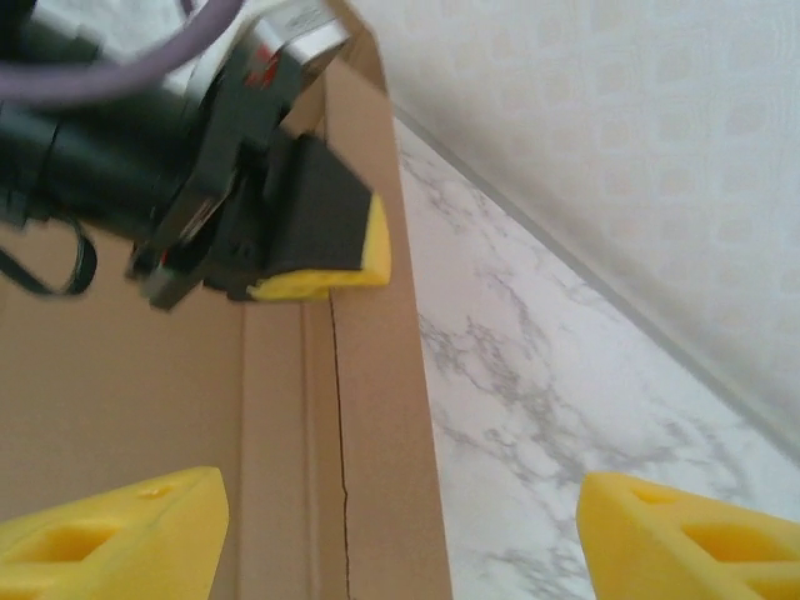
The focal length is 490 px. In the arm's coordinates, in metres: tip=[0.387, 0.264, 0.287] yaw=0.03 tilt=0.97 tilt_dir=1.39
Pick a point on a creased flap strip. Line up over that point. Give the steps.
Creased flap strip: at (375, 413)
Going straight down, the gripper lands at: (328, 531)
Offset right in the image ≈ 0.016 m
Offset up in the image ≈ 0.043 m
Image right, in the arm's axes = (cos(yaw), sin(yaw)) = (cos(0.03), sin(0.03)) = (1.000, 0.030)
Image up, in the arm's axes = (-sin(yaw), cos(yaw)) = (-0.030, 1.000)
Move = offset right × image right + offset up × image up = 0.016 × (1.000, 0.030) + 0.043 × (-0.030, 1.000) = (0.015, 0.043) m
Goal = tip + move = (0.387, 0.264) + (0.015, 0.043) = (0.402, 0.307) m
Length of the move = √(0.015² + 0.043²) = 0.046 m
Lined up to begin with (within 0.02 m)? 0.046 ≥ 0.02, so no
